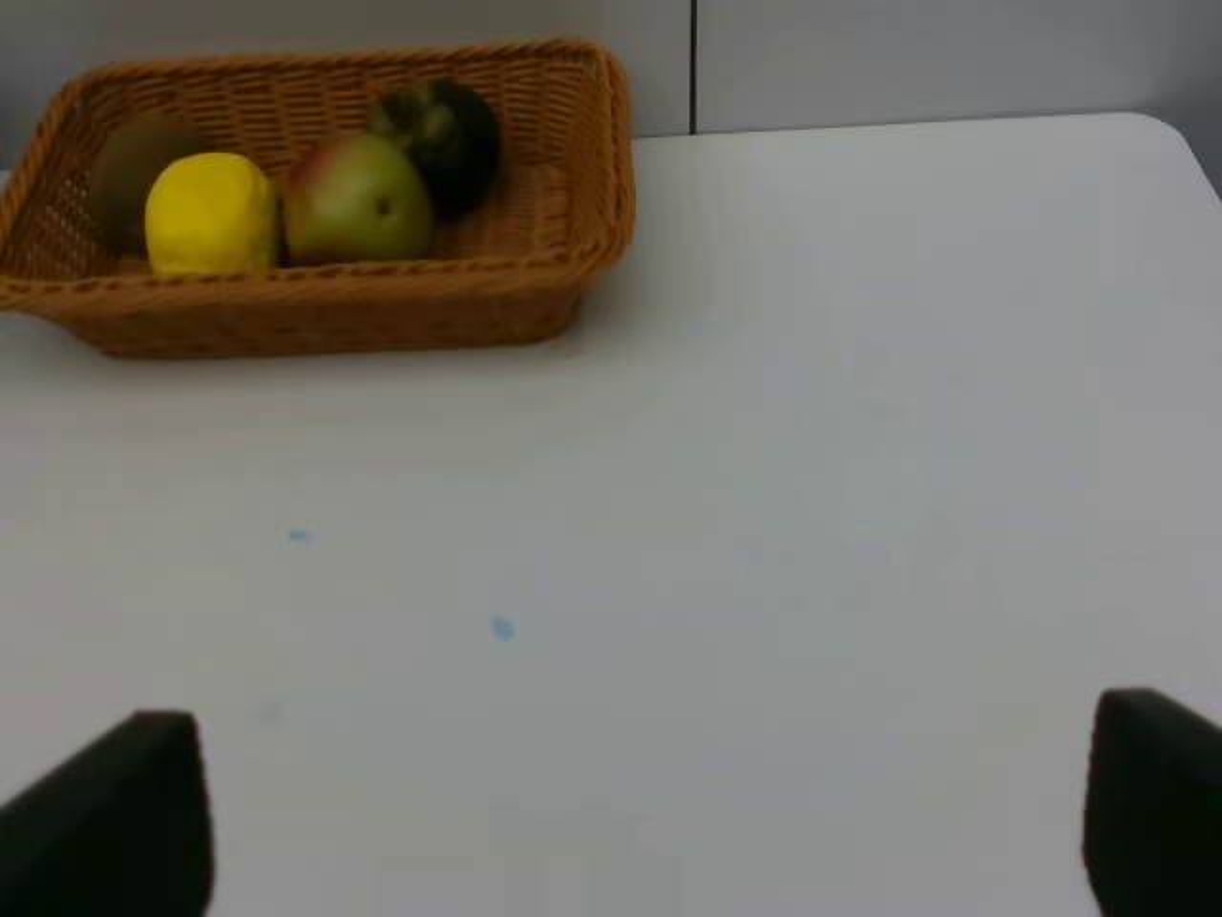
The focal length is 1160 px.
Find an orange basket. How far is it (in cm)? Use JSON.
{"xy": [325, 316], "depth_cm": 52.4}
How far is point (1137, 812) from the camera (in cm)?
10.8
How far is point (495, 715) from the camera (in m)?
0.427
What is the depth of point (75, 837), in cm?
9.4
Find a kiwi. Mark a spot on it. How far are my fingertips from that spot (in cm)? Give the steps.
Where the fingertips would meet: pixel (641, 752), depth ≈ 12.0 cm
Kiwi: pixel (142, 153), depth ≈ 57.3 cm
Forward = object depth - fingertip depth = 57.3 - 12.0 = 45.3 cm
Right of the fingertips ≈ -23.4 cm
Down from the fingertips ≈ -18.1 cm
Distance = √(forward² + right² + down²) = √(45.3² + (-23.4)² + (-18.1)²) = 54.1 cm
